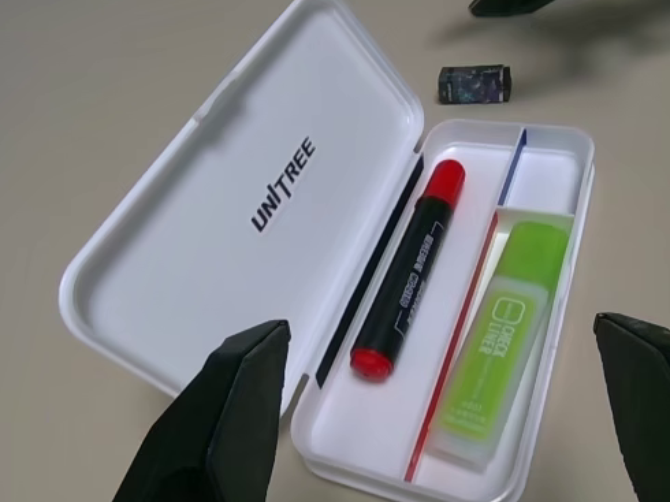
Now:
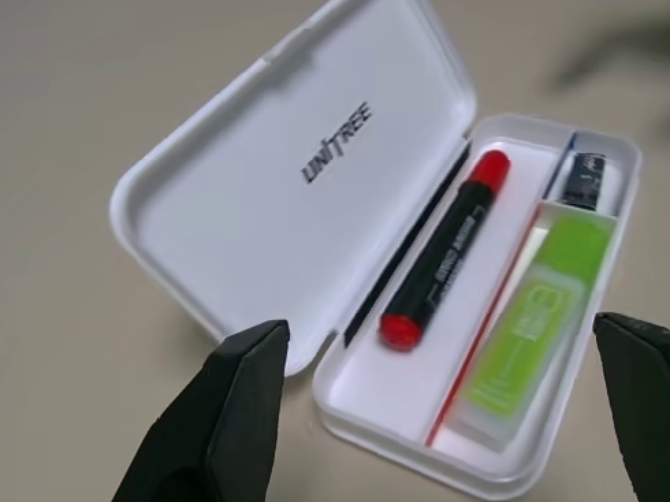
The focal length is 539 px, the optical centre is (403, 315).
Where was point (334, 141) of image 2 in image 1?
[280, 184]
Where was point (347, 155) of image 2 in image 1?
[295, 195]
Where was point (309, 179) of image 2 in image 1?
[260, 228]
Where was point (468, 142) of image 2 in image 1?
[420, 156]
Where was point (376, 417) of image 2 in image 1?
[357, 455]
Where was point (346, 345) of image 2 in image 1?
[320, 385]
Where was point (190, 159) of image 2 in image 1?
[134, 234]
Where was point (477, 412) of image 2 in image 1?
[453, 437]
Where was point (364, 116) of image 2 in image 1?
[308, 152]
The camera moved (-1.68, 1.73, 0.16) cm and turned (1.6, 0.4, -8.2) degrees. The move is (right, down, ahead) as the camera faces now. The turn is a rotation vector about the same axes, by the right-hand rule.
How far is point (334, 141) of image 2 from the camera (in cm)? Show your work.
In image 1: (280, 184)
Lens distortion: small
With the camera's turn undone = (280, 184) rotated by (-1.6, -0.4, 8.2) degrees = (296, 183)
Shift in y = 183 - 141 = 42 px
Pixels from centre = 183 - 315 = -132 px
Depth = (focal length × move down - pixels from centre × move ahead) / shift = (539 × 1.73 - (-132) × 0.16) / 42 = (932.47 - (-21.12)) / 42 = 953.59 / 42 = 22.7 cm
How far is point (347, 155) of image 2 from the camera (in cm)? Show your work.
In image 1: (295, 195)
Lens distortion: small
With the camera's turn undone = (295, 195) rotated by (-1.6, -0.4, 8.2) degrees = (309, 196)
Shift in y = 196 - 155 = 41 px
Pixels from centre = 196 - 315 = -119 px
Depth = (focal length × move down - pixels from centre × move ahead) / shift = (539 × 1.73 - (-119) × 0.16) / 41 = (932.47 - (-19.04)) / 41 = 951.51 / 41 = 23.2 cm
